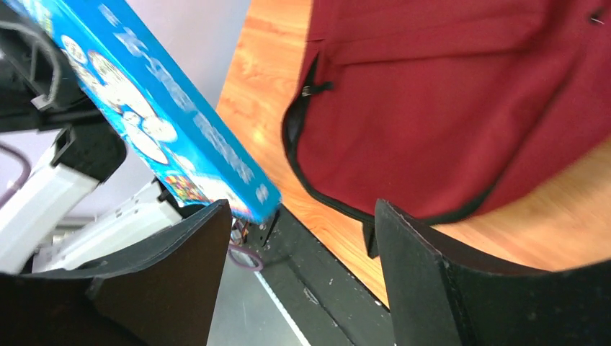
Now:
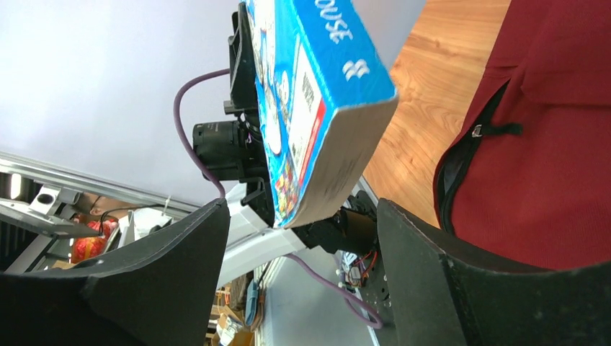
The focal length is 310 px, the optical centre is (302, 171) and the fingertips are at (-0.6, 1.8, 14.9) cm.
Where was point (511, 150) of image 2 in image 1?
[329, 101]
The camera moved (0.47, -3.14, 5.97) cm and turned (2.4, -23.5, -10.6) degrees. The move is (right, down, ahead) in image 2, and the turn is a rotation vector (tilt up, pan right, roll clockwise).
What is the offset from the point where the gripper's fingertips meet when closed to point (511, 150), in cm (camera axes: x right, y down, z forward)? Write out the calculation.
Same point in image 1: (329, 101)
Lens distortion: small, but the point shifts too little to triangulate reliably
Estimated depth ≈ 29.5 cm
Right of the camera ≈ 20.1 cm
Down from the camera ≈ -2.0 cm
From the fingertips = (right, down, depth) - fingertips = (20.1, -2.0, 29.5) - (-0.6, 1.8, 14.9) = (20.7, -3.8, 14.6) cm
Is that point where the fingertips would close? no
